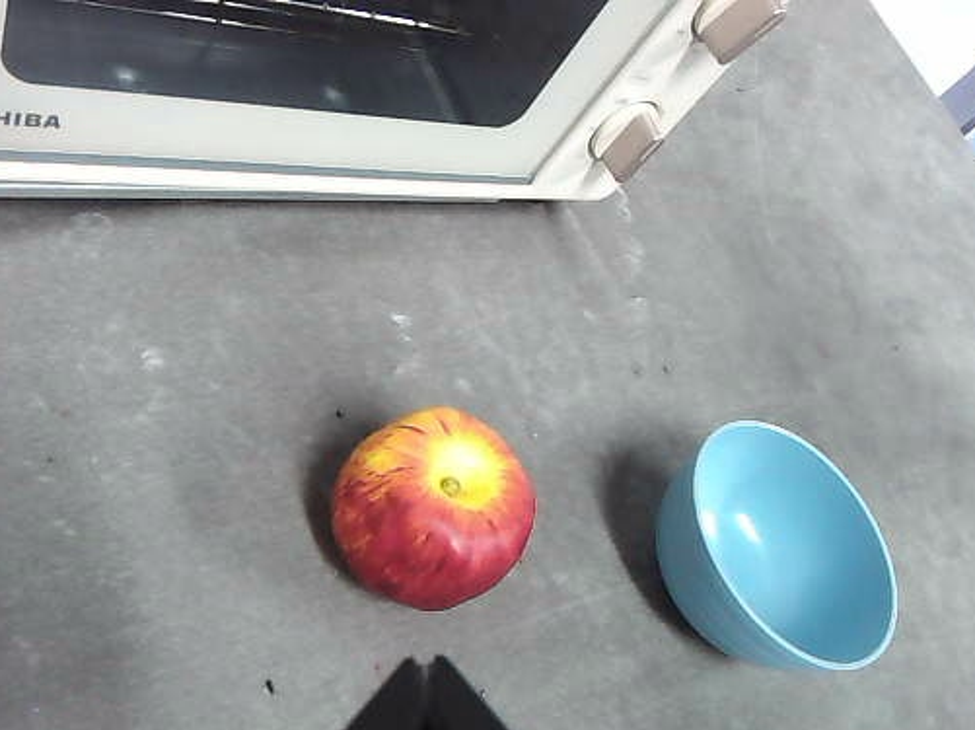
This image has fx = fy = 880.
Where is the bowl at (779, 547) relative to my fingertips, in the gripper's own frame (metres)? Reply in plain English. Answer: The TCP reaches the bowl at (779, 547) after a tool-frame translation of 0.183 metres right, 0.130 metres down and 0.314 metres forward.
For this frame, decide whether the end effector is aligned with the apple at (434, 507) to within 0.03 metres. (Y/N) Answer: N.
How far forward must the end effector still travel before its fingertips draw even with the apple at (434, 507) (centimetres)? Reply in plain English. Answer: Projected onto the approach axis, the distance from the fingertips to the apple at (434, 507) comes to 17.9 centimetres.
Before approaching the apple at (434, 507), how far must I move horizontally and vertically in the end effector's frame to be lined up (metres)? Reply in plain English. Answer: The alignment correction needed for the apple at (434, 507) in the end effector's frame is 0.002 metres right and 0.050 metres down.
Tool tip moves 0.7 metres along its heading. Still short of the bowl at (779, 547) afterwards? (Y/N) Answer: N.
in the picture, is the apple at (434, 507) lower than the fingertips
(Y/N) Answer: N.
